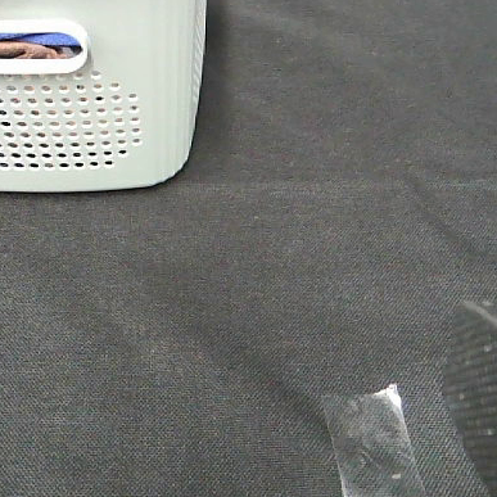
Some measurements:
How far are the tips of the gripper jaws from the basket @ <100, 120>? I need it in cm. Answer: The basket @ <100, 120> is 30.1 cm away.
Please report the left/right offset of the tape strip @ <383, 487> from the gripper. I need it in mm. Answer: I'd say 101 mm right.
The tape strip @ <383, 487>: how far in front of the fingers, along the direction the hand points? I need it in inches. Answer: 6.1 in along the approach axis.
